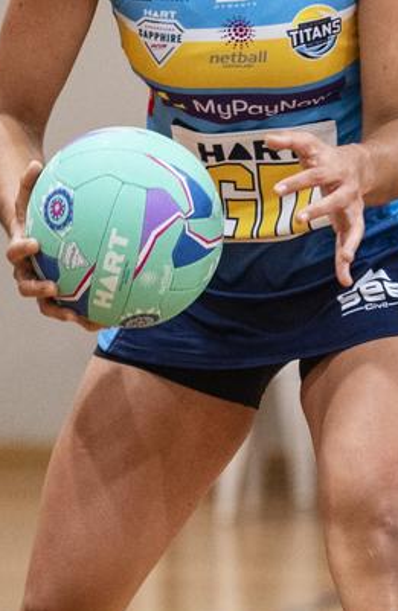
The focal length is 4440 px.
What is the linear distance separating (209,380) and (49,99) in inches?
17.4

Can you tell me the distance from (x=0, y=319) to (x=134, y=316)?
13905 millimetres

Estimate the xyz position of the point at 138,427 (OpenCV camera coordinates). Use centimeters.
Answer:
(-8, 16, 573)

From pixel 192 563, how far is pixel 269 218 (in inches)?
336

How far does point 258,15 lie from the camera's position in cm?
557

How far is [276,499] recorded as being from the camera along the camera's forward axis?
17722mm

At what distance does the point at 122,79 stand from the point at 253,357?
43.0ft

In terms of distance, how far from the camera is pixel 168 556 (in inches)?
568

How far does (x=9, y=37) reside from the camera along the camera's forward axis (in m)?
5.78

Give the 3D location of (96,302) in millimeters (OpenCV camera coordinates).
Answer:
(-119, -4, 5167)

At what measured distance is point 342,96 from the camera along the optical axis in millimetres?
5754

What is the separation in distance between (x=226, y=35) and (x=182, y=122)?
252 mm

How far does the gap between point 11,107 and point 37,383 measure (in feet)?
43.5

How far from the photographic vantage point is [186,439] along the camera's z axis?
5741 millimetres

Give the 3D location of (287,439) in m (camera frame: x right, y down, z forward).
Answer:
(0.35, 0.54, 17.74)

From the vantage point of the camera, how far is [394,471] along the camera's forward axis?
16.9 ft

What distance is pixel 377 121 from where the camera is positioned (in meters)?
5.52

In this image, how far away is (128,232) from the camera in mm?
5146
